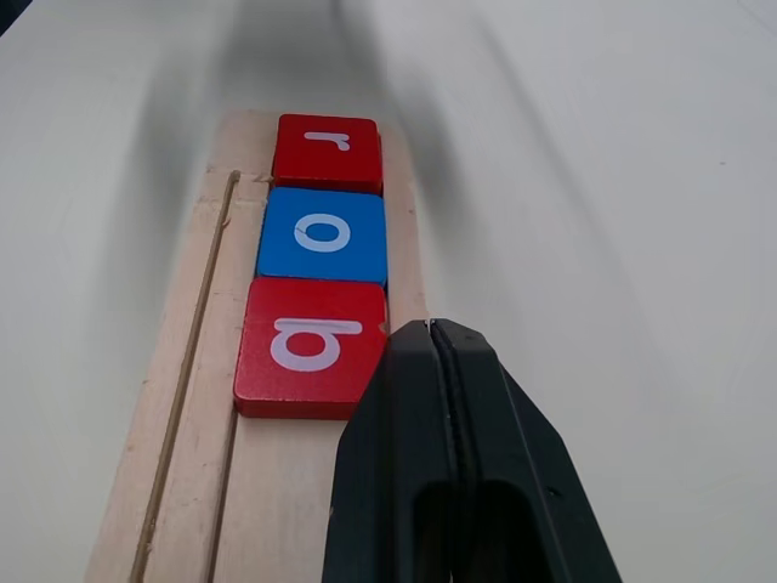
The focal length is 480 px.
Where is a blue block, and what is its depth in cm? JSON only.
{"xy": [319, 233], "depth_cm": 12.2}
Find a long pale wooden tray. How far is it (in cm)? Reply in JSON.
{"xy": [220, 494], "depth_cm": 8.6}
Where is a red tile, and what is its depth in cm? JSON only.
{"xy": [313, 337], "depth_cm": 10.3}
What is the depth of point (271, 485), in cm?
8.9
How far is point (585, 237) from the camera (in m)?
0.165
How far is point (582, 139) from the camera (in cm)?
20.0
